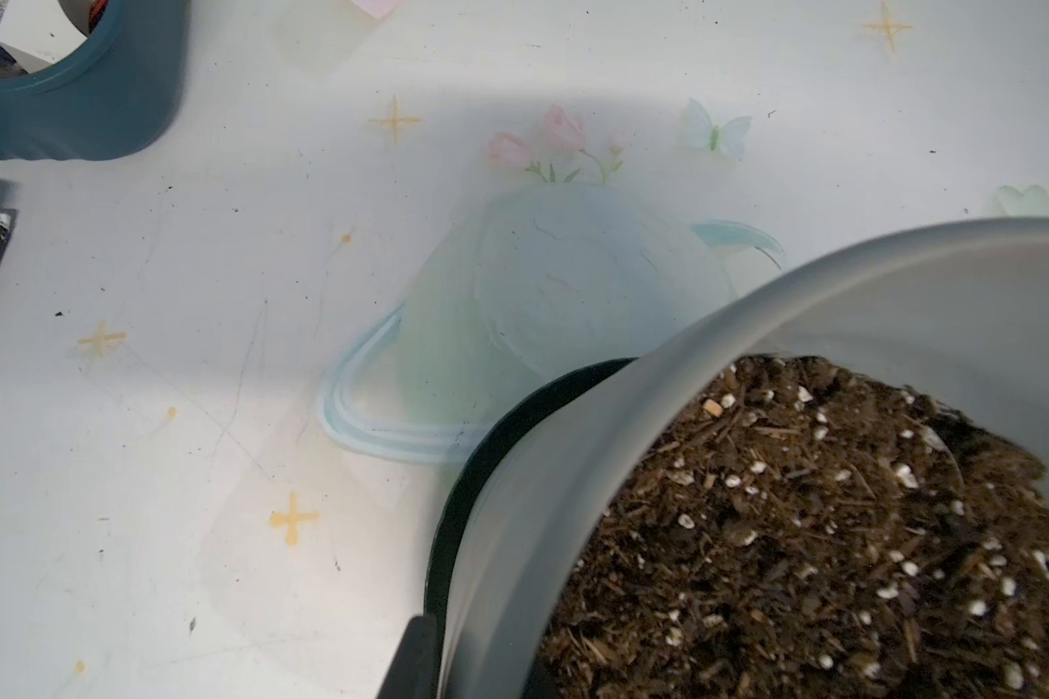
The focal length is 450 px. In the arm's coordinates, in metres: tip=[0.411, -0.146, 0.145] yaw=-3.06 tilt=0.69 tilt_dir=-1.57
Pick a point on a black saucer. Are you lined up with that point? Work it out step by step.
Black saucer: at (460, 490)
Where the gripper would land if lowered straight down: (446, 535)
Offset right in the image ≈ 0.007 m
Offset up in the image ≈ 0.020 m
Image right, in the arm's axes = (cos(yaw), sin(yaw)) = (cos(-3.06), sin(-3.06)) = (-0.997, -0.082)
Image up, in the arm's axes = (-sin(yaw), cos(yaw)) = (0.082, -0.997)
Move = offset right × image right + offset up × image up = 0.007 × (-0.997, -0.082) + 0.020 × (0.082, -0.997) = (-0.005, -0.021) m
New position = tip + move = (0.411, -0.146) + (-0.005, -0.021) = (0.406, -0.167) m
Length of the move = √((-0.005)² + (-0.021)²) = 0.022 m
Lined up (within 0.02 m)? 0.022 ≥ 0.02, so no
